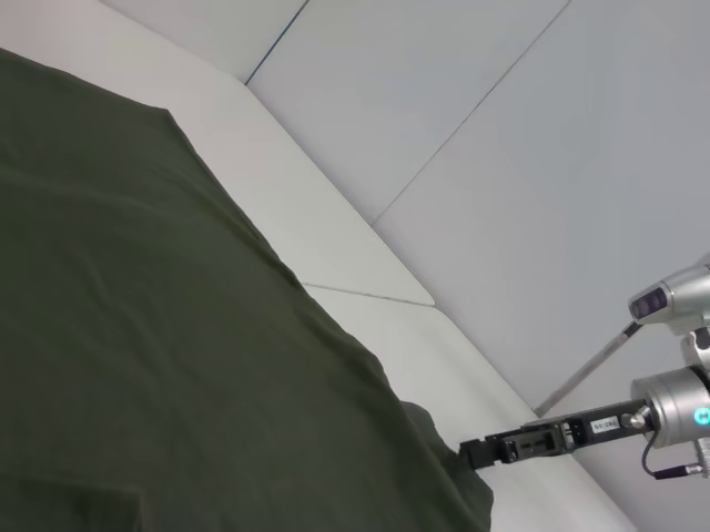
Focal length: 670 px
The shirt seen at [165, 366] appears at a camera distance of 16.6 inches.
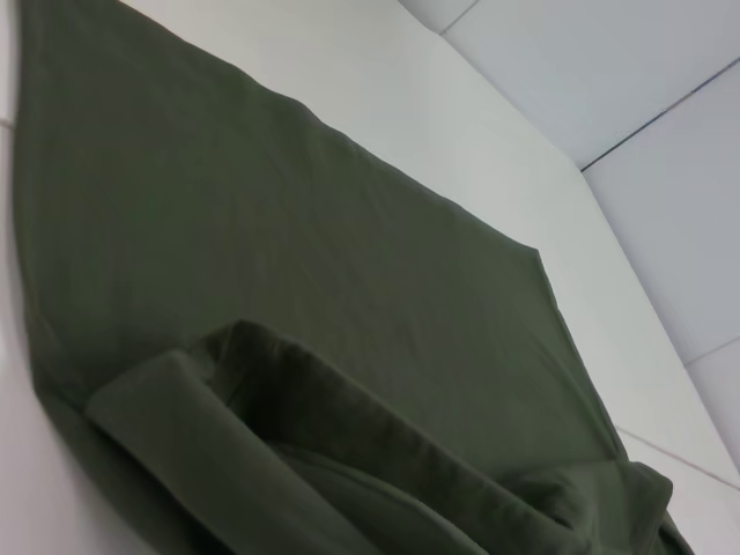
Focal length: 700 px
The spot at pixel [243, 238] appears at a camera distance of 14.2 inches.
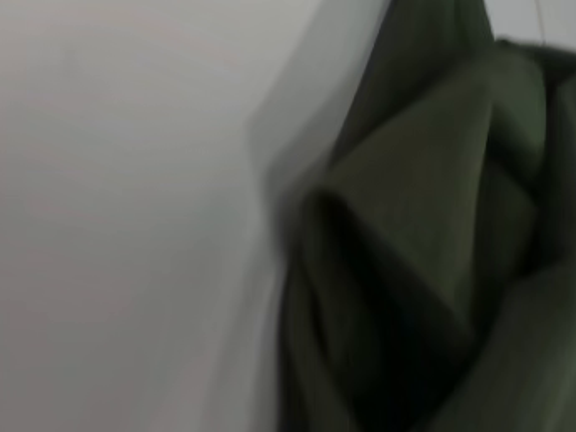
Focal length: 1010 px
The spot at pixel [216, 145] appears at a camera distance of 6.6 inches.
